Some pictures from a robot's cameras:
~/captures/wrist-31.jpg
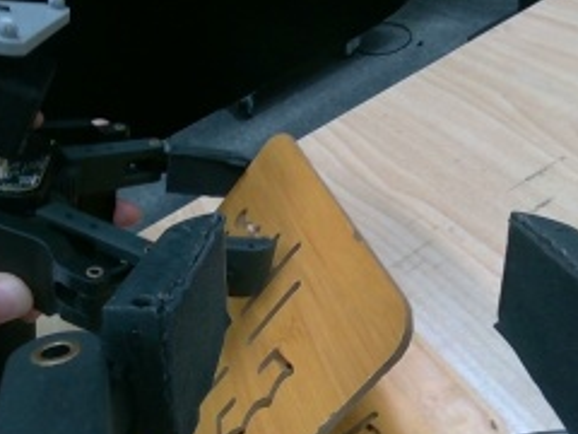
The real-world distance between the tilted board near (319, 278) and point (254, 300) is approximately 38 mm.
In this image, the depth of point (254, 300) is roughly 212 mm.
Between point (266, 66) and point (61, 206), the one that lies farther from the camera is point (266, 66).
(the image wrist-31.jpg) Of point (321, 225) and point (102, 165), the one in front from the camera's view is point (321, 225).
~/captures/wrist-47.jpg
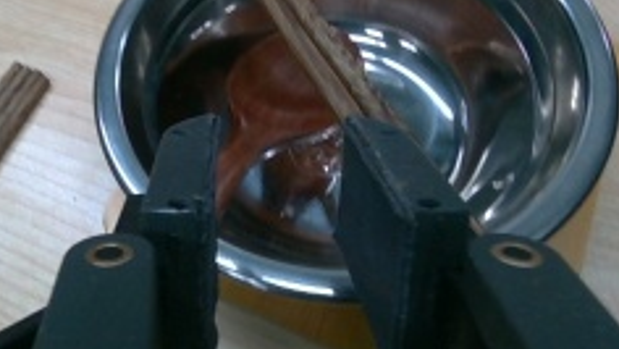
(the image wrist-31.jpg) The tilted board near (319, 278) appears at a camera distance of 185 mm.
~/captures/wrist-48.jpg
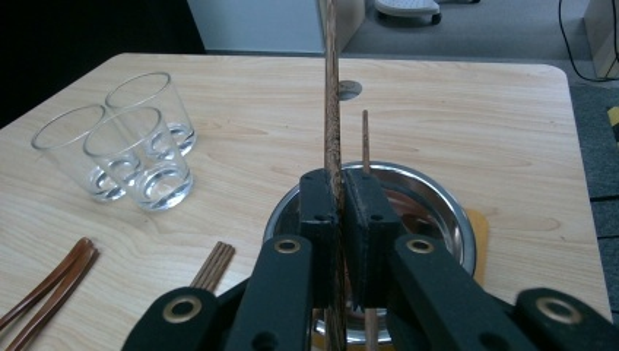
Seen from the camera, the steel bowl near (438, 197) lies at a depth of 219 mm.
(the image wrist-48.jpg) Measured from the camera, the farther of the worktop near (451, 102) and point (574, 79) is point (574, 79).
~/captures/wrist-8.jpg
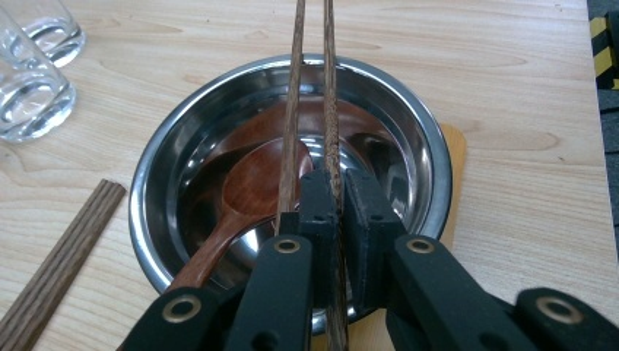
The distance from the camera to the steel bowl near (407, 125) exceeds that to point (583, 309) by 89 mm.
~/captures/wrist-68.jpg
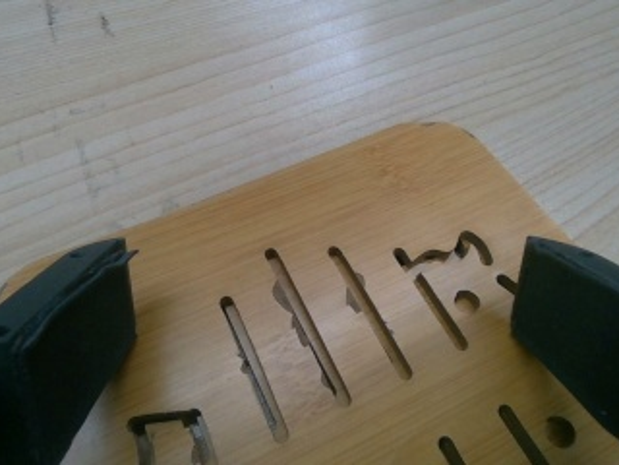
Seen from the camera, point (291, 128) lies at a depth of 143 mm.
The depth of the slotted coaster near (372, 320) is 104 mm.
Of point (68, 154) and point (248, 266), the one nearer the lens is point (248, 266).
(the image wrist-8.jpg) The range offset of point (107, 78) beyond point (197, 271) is 171 mm.
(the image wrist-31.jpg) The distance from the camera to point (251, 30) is 1322 mm.
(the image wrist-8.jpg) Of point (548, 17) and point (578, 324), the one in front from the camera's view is point (578, 324).
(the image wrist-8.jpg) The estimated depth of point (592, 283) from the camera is 141 mm.
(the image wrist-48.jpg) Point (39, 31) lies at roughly 1183 mm from the camera.
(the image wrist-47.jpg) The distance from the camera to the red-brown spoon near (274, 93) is 175 mm.
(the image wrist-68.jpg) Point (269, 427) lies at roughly 90 mm from the camera.
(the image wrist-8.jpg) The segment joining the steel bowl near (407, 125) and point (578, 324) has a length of 103 mm.
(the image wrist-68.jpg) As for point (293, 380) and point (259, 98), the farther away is point (259, 98).
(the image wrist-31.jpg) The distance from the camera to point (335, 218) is 192 mm.
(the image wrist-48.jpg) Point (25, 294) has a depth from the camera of 287 mm.
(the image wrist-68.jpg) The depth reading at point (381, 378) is 97 mm.
